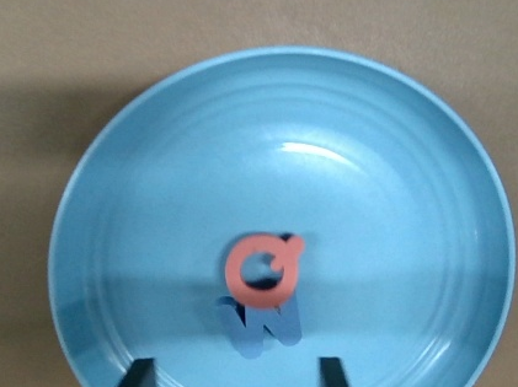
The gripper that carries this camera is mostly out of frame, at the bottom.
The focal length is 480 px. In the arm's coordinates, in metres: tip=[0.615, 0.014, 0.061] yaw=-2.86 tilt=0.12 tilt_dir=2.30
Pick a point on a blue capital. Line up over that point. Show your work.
Blue capital: pixel (263, 329)
Spot straight below the gripper: (237, 309)
Gap right in the image: about 0.012 m
Gap up in the image: about -0.011 m
Image right, in the arm's axes = (cos(yaw), sin(yaw)) = (cos(-2.86), sin(-2.86)) = (-0.961, -0.278)
Image up, in the arm's axes = (-sin(yaw), cos(yaw)) = (0.278, -0.961)
Move = gap right * image right + gap up * image up = 0.012 * (-0.961, -0.278) + (-0.011) * (0.278, -0.961) = (-0.015, 0.007) m
Goal = tip + move = (0.615, 0.014) + (-0.015, 0.007) = (0.600, 0.021) m
Distance to move = sqrt((-0.015)^2 + 0.007^2) = 0.017 m
Already lined up (within 0.02 m)? 0.017 < 0.02, so yes
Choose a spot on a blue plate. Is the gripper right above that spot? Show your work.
Blue plate: pixel (118, 215)
Spot straight below the gripper: (237, 309)
Gap right in the image: about -0.049 m
Gap up in the image: about 0.046 m
Image right, in the arm's axes = (cos(yaw), sin(yaw)) = (cos(-2.86), sin(-2.86)) = (-0.961, -0.278)
Image up, in the arm's axes = (-sin(yaw), cos(yaw)) = (0.278, -0.961)
Move = gap right * image right + gap up * image up = -0.049 * (-0.961, -0.278) + 0.046 * (0.278, -0.961) = (0.060, -0.031) m
Goal = tip + move = (0.615, 0.014) + (0.060, -0.031) = (0.675, -0.017) m
Distance to move = sqrt(0.060^2 + (-0.031)^2) = 0.068 m
Lined up (within 0.02 m)? 0.068 >= 0.02, so no
